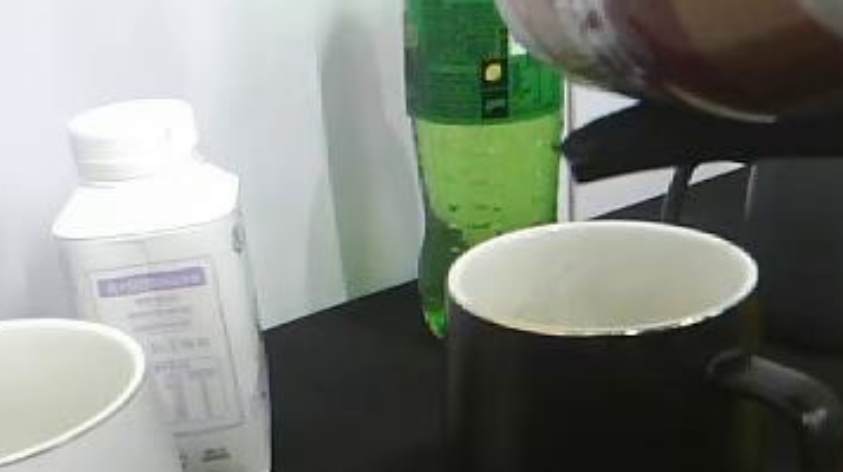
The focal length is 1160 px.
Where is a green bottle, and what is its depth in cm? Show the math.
Location: (482, 95)
Edges: (407, 110), (562, 102)
Size in the image = √((562 − 407)² + (110 − 102)²) = 155 px
Physical size ≈ 5.9 cm
Depth = focal length × physical size ÷ size in the image = 1160 × 5.9 ÷ 155 = 44.2 cm
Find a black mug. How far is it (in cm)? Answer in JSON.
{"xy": [617, 428], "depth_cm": 28.0}
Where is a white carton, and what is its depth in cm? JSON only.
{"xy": [164, 282], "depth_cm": 35.4}
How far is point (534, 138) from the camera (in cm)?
44.3
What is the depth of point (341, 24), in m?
0.484
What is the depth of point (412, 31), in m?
0.432
